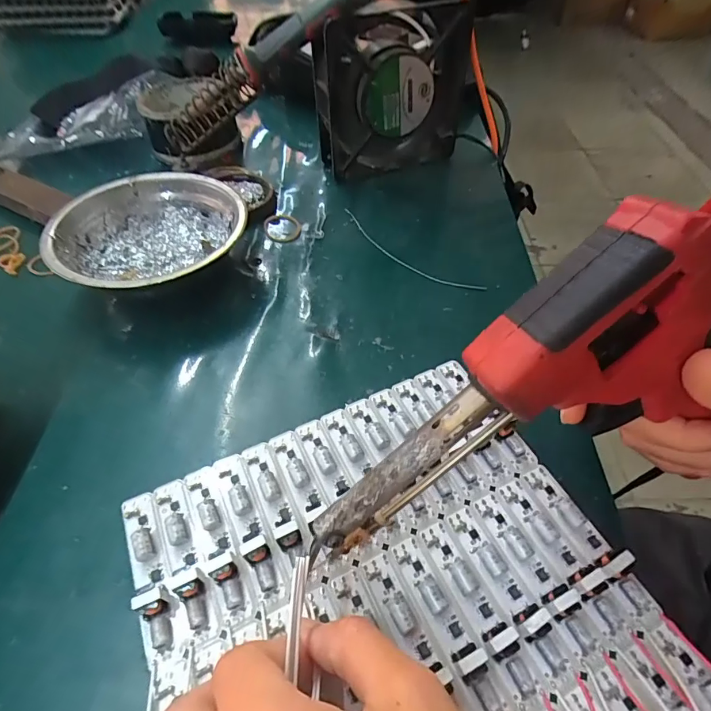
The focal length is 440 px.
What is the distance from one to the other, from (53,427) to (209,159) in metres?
0.30

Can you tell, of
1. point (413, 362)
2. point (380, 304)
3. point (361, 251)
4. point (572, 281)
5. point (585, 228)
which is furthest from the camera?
point (585, 228)

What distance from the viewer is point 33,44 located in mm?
759

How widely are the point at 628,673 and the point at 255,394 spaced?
0.21 m

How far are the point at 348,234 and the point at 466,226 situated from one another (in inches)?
3.70

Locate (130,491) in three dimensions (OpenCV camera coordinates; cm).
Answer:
(-11.2, 6.8, 21.9)

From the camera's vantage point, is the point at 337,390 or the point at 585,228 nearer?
the point at 337,390

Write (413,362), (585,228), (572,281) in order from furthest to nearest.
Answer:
(585,228) > (413,362) > (572,281)

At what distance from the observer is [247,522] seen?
0.678 feet

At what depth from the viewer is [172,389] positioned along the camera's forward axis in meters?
0.26

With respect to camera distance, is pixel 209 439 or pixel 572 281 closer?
pixel 572 281

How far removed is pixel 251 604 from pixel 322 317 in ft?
0.55

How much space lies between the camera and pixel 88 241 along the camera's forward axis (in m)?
0.32

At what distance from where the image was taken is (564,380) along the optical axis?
145 millimetres

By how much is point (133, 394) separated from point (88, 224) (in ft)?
0.50

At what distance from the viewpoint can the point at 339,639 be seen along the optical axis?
0.15 metres

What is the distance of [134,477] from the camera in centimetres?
22.3

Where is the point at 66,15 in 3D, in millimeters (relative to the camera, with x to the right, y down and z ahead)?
(-482, -566, 734)

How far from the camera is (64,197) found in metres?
0.36

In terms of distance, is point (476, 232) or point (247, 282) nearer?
point (247, 282)

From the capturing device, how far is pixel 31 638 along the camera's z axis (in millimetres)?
179

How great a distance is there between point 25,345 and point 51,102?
0.34 metres

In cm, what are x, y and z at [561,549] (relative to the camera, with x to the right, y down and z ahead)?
(9.2, 8.7, 19.7)
